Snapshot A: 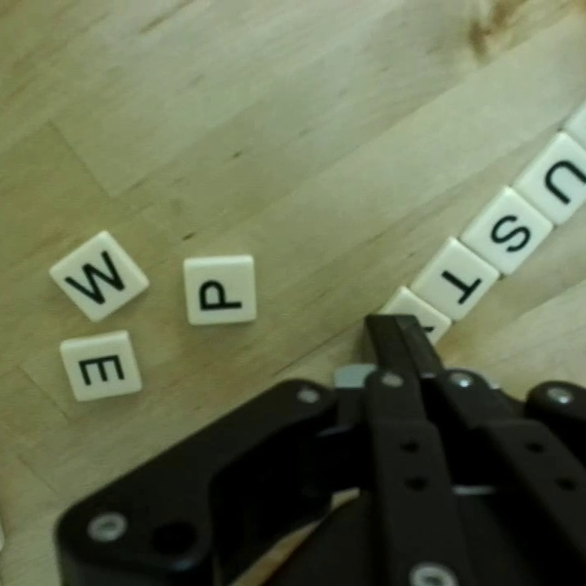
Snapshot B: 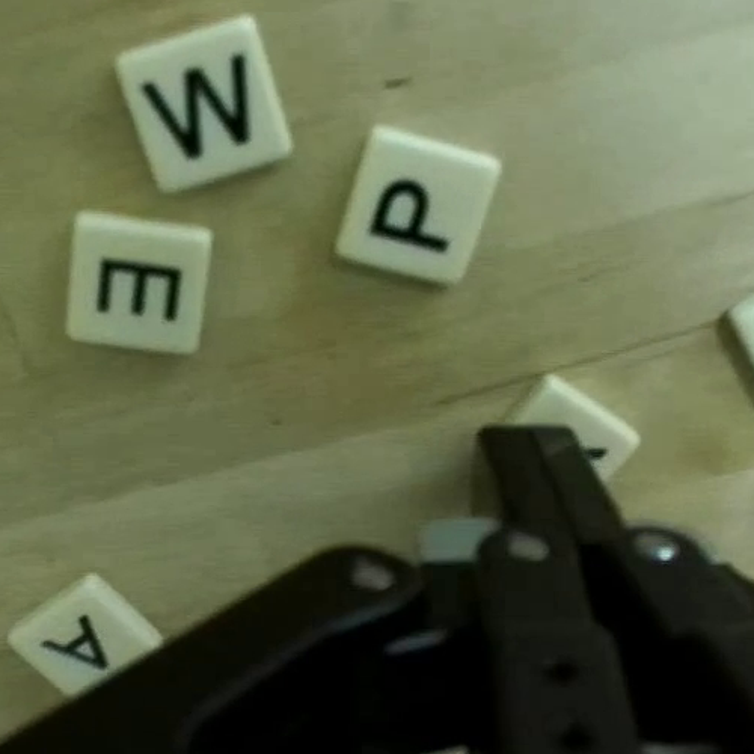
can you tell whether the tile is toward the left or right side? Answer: Left.
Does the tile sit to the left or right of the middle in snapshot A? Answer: Left.
